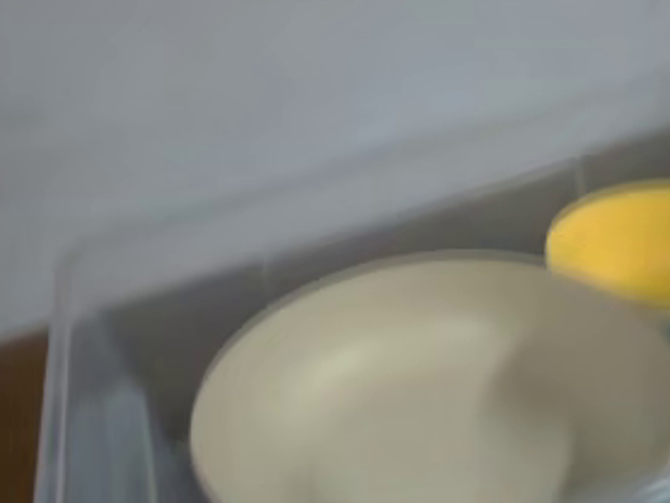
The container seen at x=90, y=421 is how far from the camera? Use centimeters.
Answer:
29.0 centimeters.
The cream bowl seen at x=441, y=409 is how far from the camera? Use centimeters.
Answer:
38.7 centimeters.
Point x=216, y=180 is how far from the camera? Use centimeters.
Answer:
63.1 centimeters.
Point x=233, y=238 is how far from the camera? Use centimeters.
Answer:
41.5 centimeters.
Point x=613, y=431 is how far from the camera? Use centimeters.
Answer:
33.6 centimeters.
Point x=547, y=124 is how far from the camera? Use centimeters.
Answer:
44.3 centimeters.
